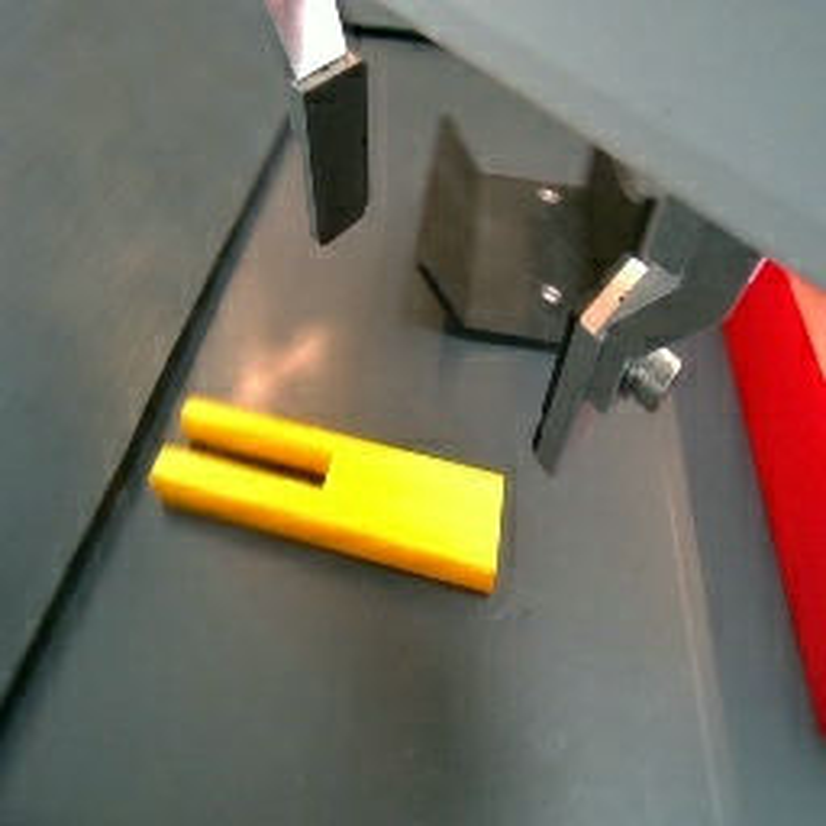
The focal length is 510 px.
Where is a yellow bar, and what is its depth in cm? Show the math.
Position in the image: (375, 504)
Opposite edges: (161, 448), (499, 535)
Span in pixels = √((499 − 161)² + (535 − 448)²) = 349 px
Physical span ≈ 15.0 cm
Depth = focal length × physical span ÷ span in pixels = 510 × 15.0 ÷ 349 = 21.9 cm
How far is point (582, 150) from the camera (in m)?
0.38
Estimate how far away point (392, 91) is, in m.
0.42
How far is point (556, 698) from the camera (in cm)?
18.9
